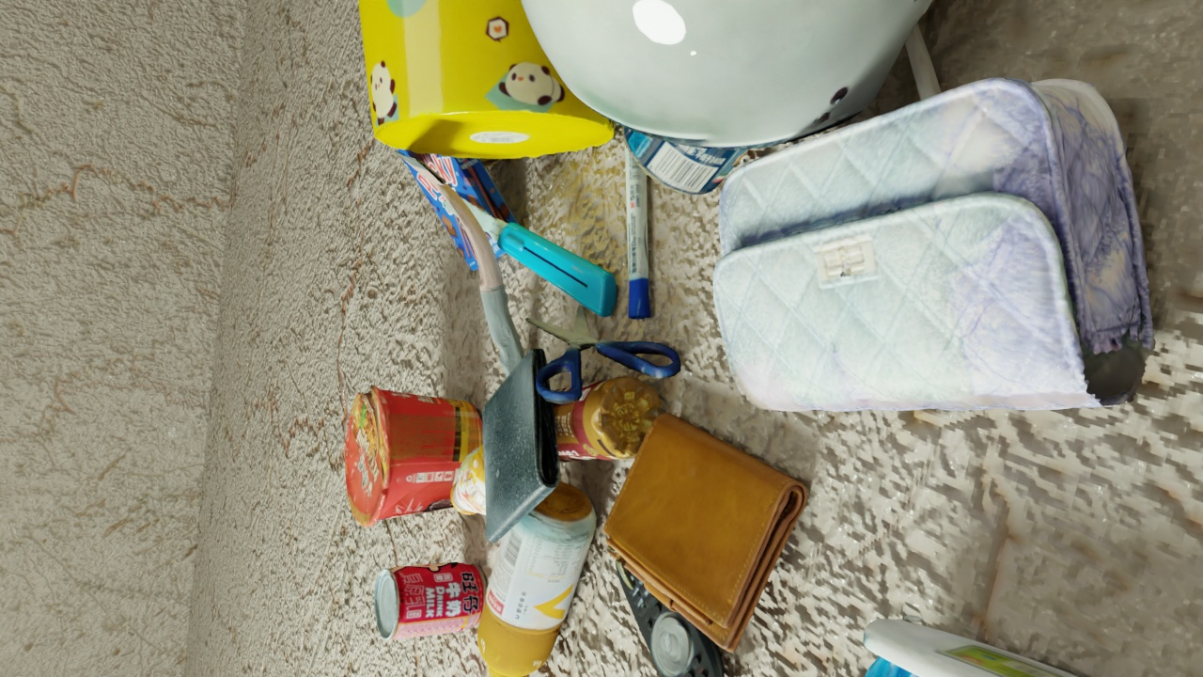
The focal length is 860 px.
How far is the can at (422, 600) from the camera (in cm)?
83.2
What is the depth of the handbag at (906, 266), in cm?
39.8
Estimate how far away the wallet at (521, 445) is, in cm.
65.0
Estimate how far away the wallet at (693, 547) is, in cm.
53.5
